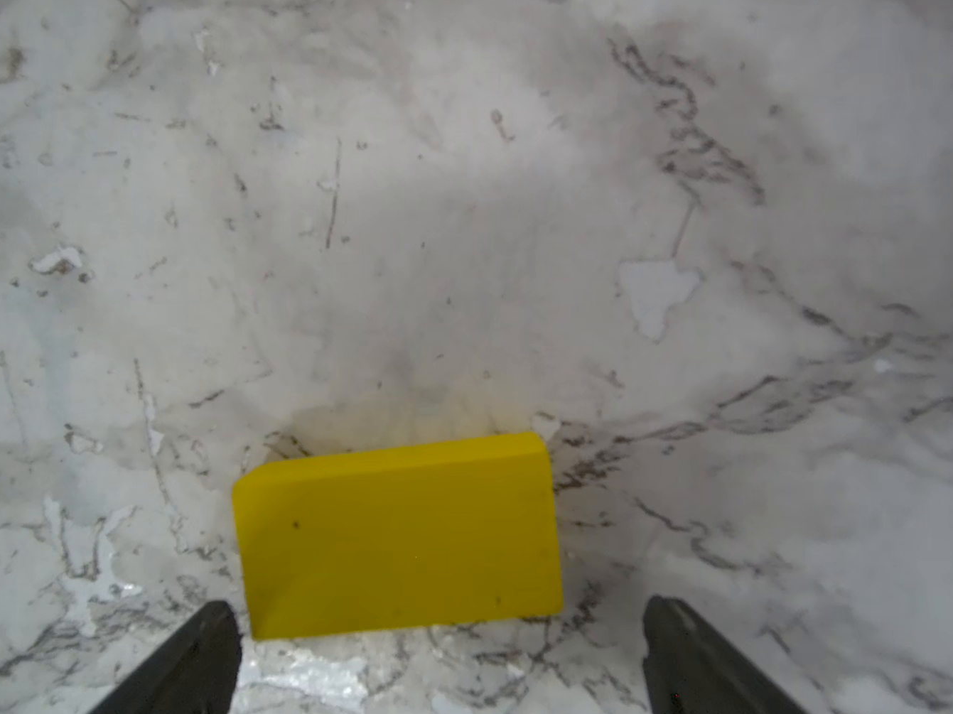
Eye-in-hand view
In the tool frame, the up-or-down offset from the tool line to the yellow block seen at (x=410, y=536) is 0.8 inches up.
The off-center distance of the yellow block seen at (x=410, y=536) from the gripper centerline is 0.2 inches to the left.
